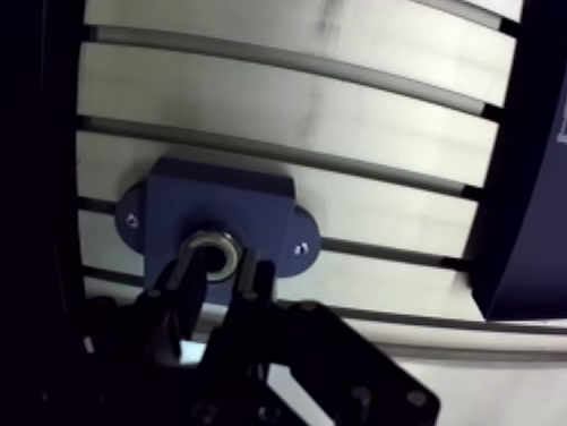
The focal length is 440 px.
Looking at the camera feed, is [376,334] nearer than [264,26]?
No

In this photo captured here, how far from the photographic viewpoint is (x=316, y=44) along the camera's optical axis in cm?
20.3

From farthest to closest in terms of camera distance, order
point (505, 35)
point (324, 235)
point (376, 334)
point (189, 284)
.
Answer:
point (376, 334) > point (324, 235) > point (505, 35) > point (189, 284)

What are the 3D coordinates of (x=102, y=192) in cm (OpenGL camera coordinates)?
(-10.5, 1.3, -23.7)

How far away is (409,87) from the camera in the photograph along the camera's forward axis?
220mm

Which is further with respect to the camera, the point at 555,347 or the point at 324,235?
the point at 555,347

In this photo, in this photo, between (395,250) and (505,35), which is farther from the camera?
(395,250)

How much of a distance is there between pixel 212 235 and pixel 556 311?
0.781 feet

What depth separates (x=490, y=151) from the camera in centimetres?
22.8

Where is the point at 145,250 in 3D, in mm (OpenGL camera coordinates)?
(-75, -20, -226)

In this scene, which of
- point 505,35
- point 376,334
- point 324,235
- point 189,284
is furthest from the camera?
point 376,334

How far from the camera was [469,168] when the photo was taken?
0.233 metres

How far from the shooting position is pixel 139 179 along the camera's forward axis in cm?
23.5

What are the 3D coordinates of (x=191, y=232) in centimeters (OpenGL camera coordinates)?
(-4.7, -1.0, -22.0)

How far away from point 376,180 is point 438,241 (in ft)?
0.194

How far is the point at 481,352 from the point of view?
30.2 centimetres

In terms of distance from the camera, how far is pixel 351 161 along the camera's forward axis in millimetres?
239

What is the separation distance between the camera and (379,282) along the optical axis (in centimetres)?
26.9

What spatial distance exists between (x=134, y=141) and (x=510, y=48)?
8.34 inches

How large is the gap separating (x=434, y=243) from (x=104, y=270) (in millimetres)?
213

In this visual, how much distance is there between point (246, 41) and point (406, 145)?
0.101m

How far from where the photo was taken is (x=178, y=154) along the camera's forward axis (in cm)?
22.9
